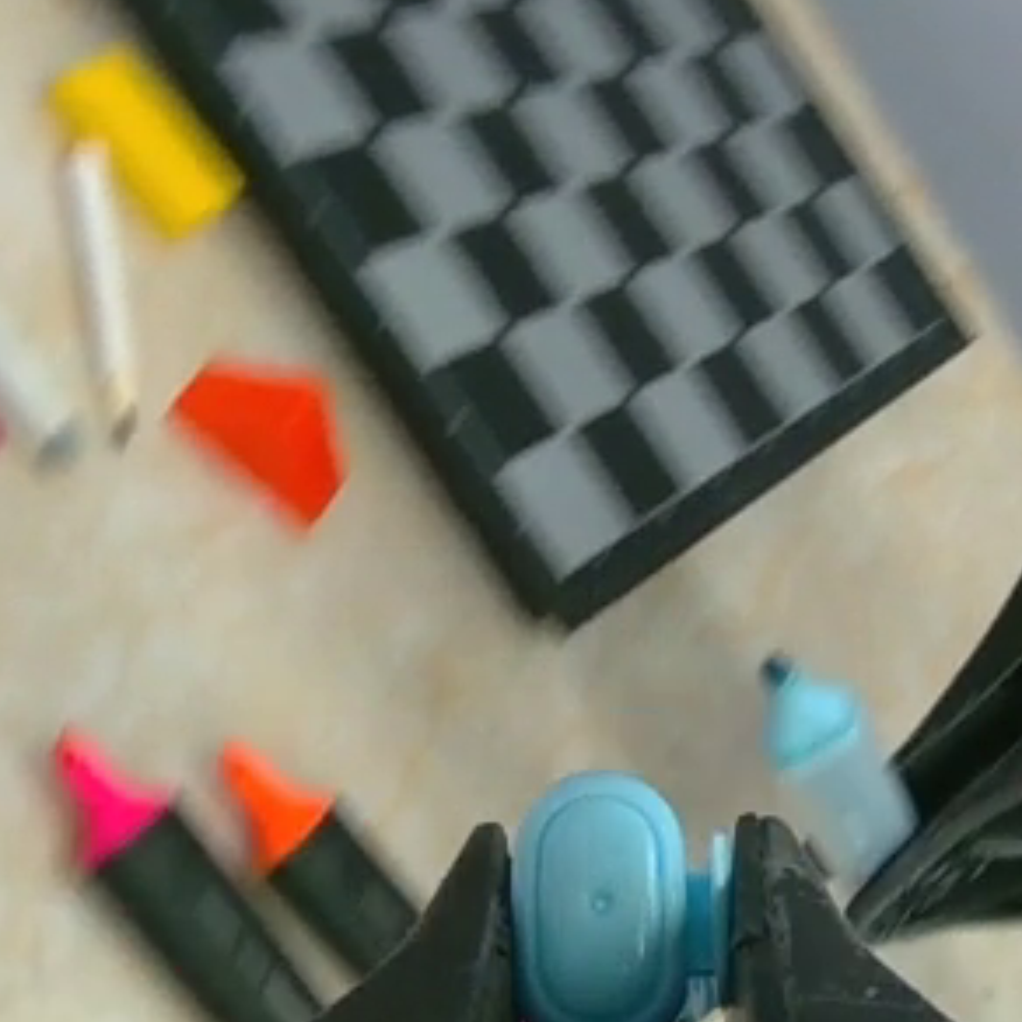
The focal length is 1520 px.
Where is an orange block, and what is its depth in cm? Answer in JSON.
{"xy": [260, 414], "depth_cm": 39.9}
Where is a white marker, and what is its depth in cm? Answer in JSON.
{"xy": [85, 169], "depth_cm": 40.0}
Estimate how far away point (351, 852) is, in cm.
36.6
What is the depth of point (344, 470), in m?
0.428
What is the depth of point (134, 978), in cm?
33.5
